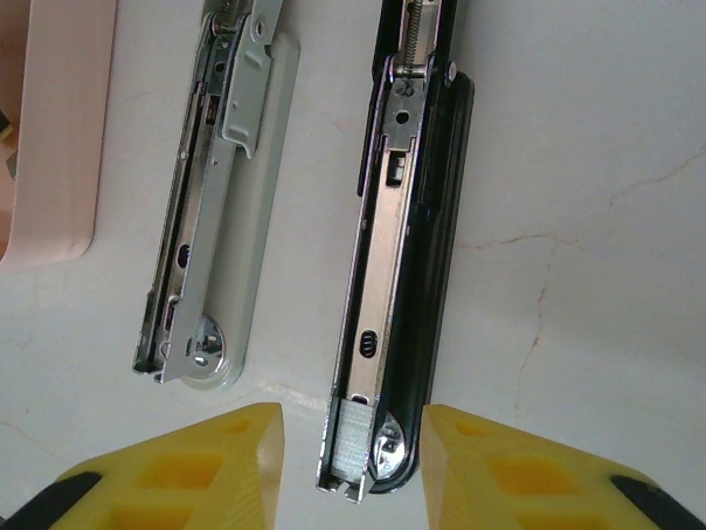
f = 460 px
> Give the 3D distance separating the opened stapler @ column 409, row 249 and the worktop @ column 582, row 156.
6.3 centimetres
> Estimate how far the spot at column 552, row 181 lies from the spot at column 641, row 447 in the physical scene.
8.7 centimetres
> From where this photo was taken, how far away is the worktop @ column 582, row 156?
14.6 centimetres
> Which object lies further away from the lens, the spot at column 641, row 447 or the spot at column 424, row 514?
the spot at column 424, row 514
